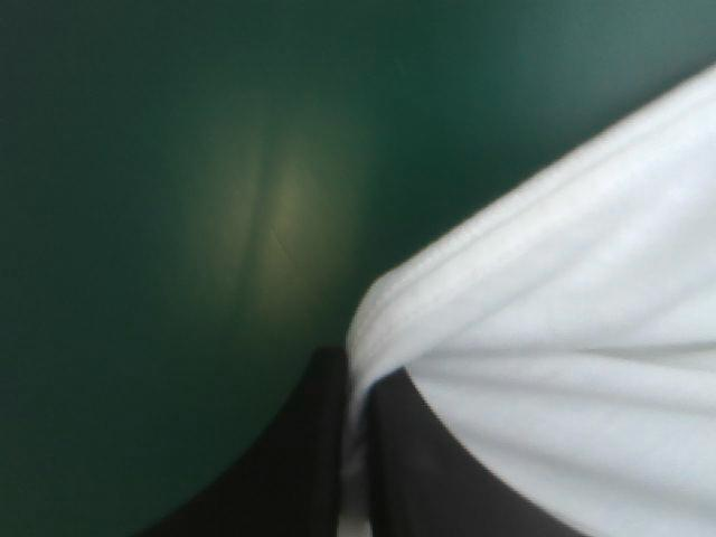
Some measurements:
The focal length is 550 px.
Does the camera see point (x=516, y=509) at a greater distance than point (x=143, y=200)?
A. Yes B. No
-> B
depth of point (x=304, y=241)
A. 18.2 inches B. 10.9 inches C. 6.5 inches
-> C
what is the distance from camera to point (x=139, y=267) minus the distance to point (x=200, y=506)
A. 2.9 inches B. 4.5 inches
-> B
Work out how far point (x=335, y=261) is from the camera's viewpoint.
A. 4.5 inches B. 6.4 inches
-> B
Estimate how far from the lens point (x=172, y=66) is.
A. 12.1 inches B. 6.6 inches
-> B
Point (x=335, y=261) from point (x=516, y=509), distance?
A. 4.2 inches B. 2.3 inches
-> A
